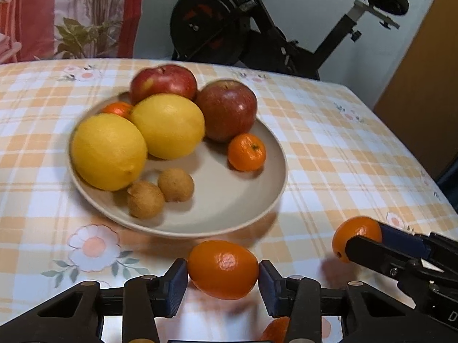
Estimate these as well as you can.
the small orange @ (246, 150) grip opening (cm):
3.5
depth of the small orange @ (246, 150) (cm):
24.1
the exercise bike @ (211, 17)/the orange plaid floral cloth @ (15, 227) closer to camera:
orange plaid floral cloth
